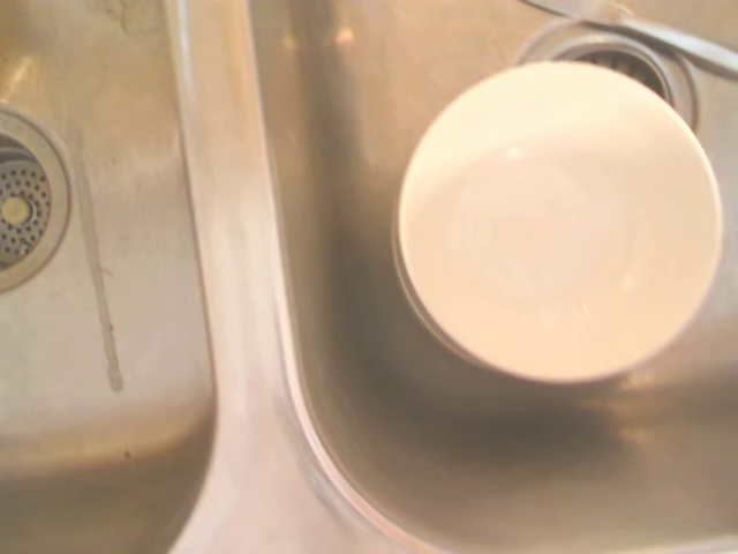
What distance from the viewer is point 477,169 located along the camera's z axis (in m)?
0.323

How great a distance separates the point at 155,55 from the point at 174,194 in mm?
85

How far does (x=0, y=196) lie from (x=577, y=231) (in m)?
0.350

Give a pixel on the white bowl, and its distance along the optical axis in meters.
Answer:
[558,218], 0.327 meters

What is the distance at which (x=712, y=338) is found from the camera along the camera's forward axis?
0.408m

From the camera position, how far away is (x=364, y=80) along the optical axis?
416 millimetres

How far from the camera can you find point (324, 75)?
0.409 meters

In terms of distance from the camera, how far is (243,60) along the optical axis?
0.228 meters

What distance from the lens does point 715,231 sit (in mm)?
320

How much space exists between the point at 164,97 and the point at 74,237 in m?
0.102

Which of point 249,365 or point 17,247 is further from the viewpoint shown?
point 17,247

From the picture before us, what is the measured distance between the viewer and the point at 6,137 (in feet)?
1.423

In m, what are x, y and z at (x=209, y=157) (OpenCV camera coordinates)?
(-0.057, -0.041, 0.232)

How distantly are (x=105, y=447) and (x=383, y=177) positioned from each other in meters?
0.236

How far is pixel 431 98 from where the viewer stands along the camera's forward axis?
416 mm

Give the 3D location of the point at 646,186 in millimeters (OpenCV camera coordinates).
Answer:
(125, -44, 325)
